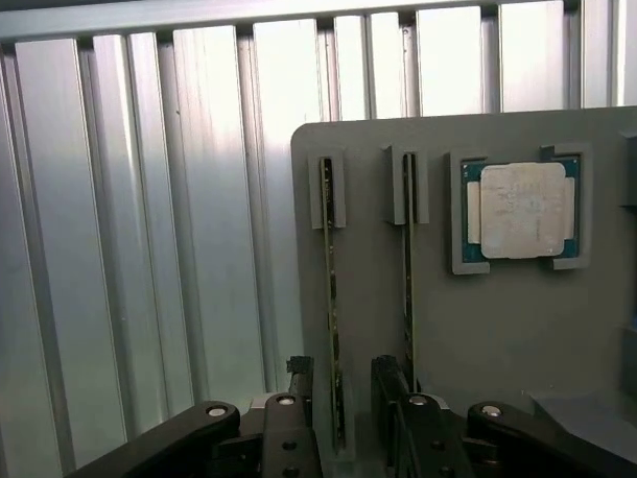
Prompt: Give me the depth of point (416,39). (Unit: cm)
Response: Approximately 20.3 cm

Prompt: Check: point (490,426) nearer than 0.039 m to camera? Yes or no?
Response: No

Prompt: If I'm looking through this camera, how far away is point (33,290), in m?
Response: Approximately 0.218 m

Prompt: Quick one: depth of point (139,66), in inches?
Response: Approximately 8.1 in

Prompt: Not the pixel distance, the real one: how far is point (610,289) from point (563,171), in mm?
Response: Approximately 68 mm

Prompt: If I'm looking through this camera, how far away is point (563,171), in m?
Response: Approximately 0.185 m

